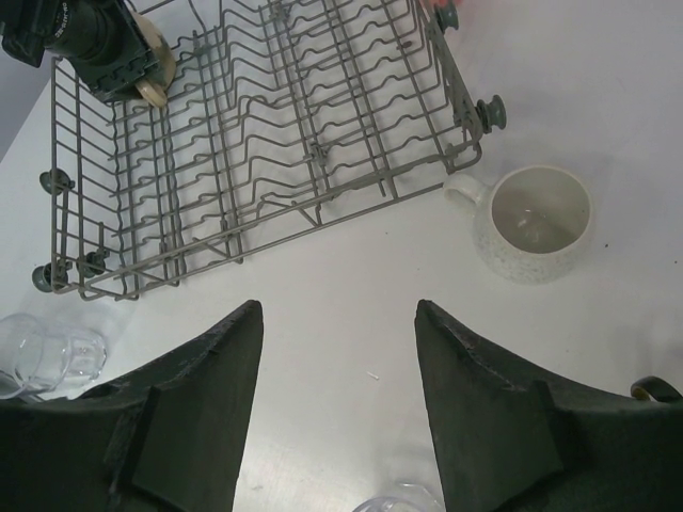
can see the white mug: Yes.
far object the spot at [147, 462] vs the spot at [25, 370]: The spot at [25, 370].
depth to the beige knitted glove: Beige knitted glove not visible.
